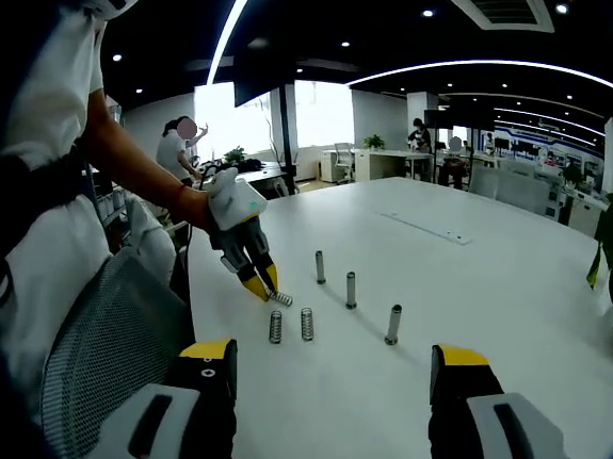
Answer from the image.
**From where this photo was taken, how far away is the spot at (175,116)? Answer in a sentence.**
That's 3669 millimeters.

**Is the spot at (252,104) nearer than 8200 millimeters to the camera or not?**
Yes.

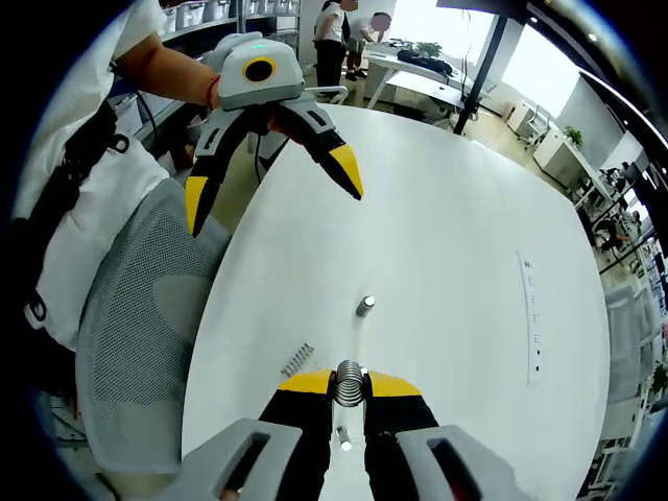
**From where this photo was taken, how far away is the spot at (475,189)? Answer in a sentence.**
That's 454 millimeters.

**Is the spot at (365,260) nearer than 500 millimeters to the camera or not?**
Yes.

